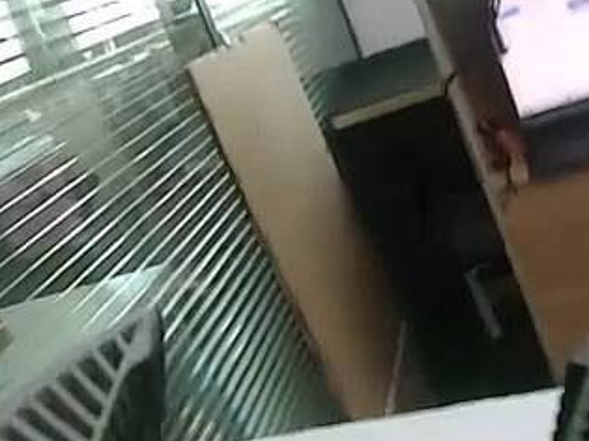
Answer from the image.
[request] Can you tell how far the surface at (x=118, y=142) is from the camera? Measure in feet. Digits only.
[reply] 3.3
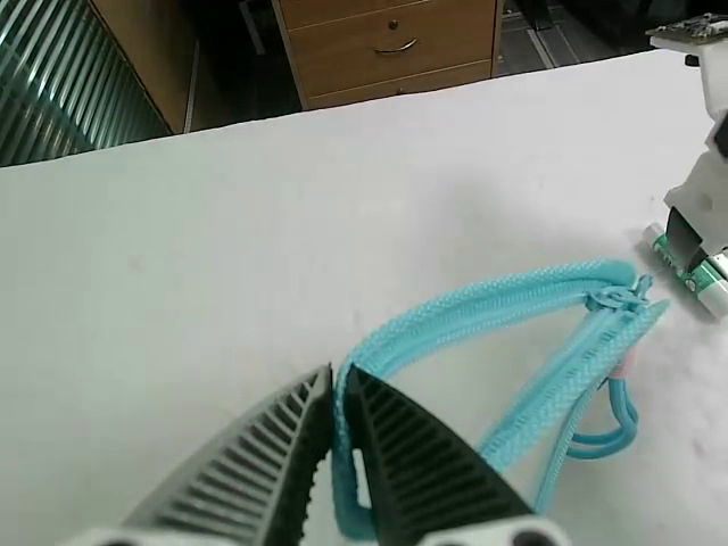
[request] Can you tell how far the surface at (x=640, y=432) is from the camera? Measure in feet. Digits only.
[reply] 1.0
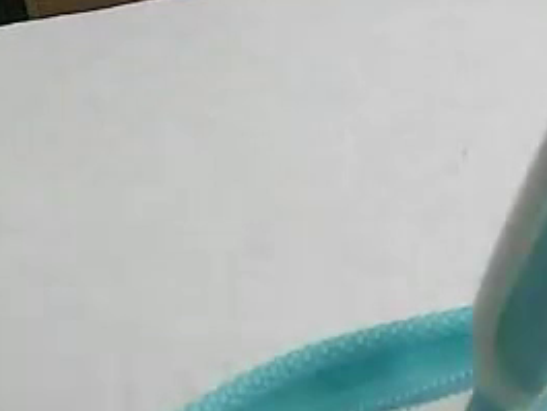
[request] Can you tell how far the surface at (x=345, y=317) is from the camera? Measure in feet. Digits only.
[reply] 1.2
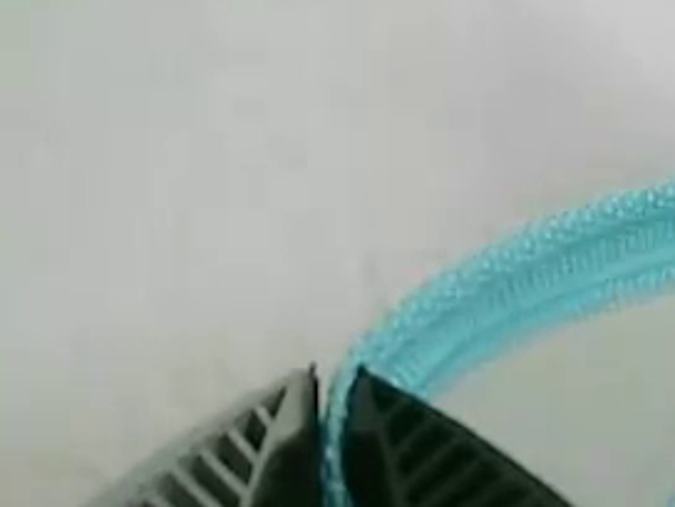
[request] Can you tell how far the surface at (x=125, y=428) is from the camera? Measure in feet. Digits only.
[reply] 1.1
